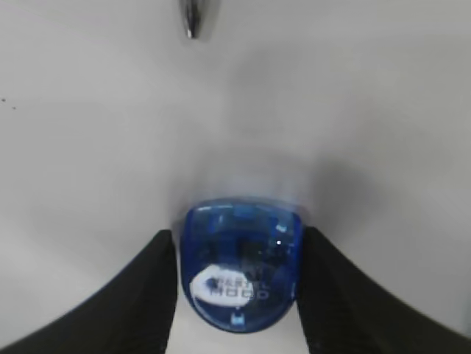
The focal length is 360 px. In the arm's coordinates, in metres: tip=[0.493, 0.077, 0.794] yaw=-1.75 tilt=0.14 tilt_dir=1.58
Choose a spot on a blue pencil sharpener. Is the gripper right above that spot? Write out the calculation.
Blue pencil sharpener: pixel (239, 266)
Spot straight below the gripper: (233, 238)
Offset right in the picture ≈ 0.003 m
Offset up in the picture ≈ 0.004 m
Picture right, in the arm's axes = (cos(yaw), sin(yaw)) = (cos(-1.75), sin(-1.75)) = (-0.178, -0.984)
Picture up, in the arm's axes = (-sin(yaw), cos(yaw)) = (0.984, -0.178)
Move = offset right × picture right + offset up × picture up = 0.003 × (-0.178, -0.984) + 0.004 × (0.984, -0.178) = (0.003, -0.004) m
Goal = tip + move = (0.493, 0.077) + (0.003, -0.004) = (0.496, 0.073) m
Length of the move = √(0.003² + (-0.004)²) = 0.005 m
Lined up (within 0.02 m)? 0.005 < 0.02, so yes
